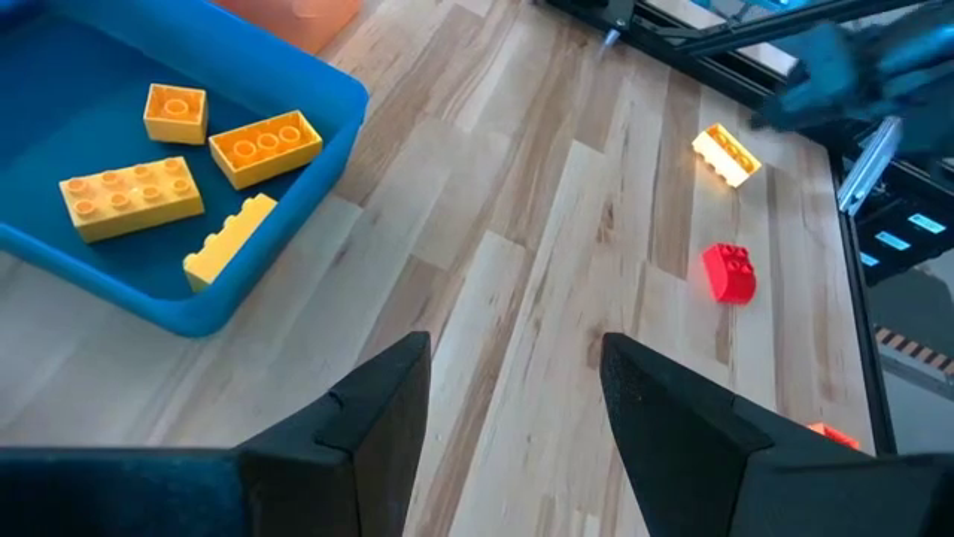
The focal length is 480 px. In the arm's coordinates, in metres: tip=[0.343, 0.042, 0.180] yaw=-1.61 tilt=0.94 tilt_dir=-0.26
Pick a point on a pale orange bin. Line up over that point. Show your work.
Pale orange bin: at (292, 24)
Going straight down, the gripper lands at: (397, 484)
Error right in the image ≈ -0.116 m
Error up in the image ≈ 0.313 m
Image right, in the arm's axes = (cos(yaw), sin(yaw)) = (cos(-1.61), sin(-1.61)) = (-0.039, -0.999)
Image up, in the arm's axes = (-sin(yaw), cos(yaw)) = (0.999, -0.039)
Move = error right × image right + error up × image up = -0.116 × (-0.039, -0.999) + 0.313 × (0.999, -0.039) = (0.317, 0.104) m
Goal = tip + move = (0.343, 0.042) + (0.317, 0.104) = (0.660, 0.146) m
Length of the move = √(0.317² + 0.104²) = 0.334 m
Already lined up (within 0.02 m)? 0.334 ≥ 0.02, so no
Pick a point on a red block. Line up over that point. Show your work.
Red block: at (731, 270)
Going straight down, the gripper lands at: (397, 484)
Error right in the image ≈ 0.259 m
Error up in the image ≈ 0.173 m
Image right, in the arm's axes = (cos(yaw), sin(yaw)) = (cos(-1.61), sin(-1.61)) = (-0.039, -0.999)
Image up, in the arm's axes = (-sin(yaw), cos(yaw)) = (0.999, -0.039)
Move = error right × image right + error up × image up = 0.259 × (-0.039, -0.999) + 0.173 × (0.999, -0.039) = (0.163, -0.265) m
Goal = tip + move = (0.343, 0.042) + (0.163, -0.265) = (0.506, -0.223) m
Length of the move = √(0.163² + (-0.265)²) = 0.311 m
Already lined up (within 0.02 m)? 0.311 ≥ 0.02, so no
